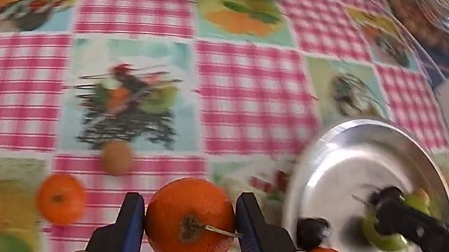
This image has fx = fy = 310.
Prompt: Raising the minimum range of a depth filter until one of the tangerine located at (184,207) or the small brown round fruit located at (117,154) is dropped, which goes first?
Response: the tangerine

Prompt: If you counted objects on each side of the photo's vertical midline, which side's count, left or right, would include the metal bowl located at (365,154)?
Response: right

Prompt: Does the tangerine located at (184,207) fall short of being as close to the camera as the small brown round fruit located at (117,154)?
Response: no

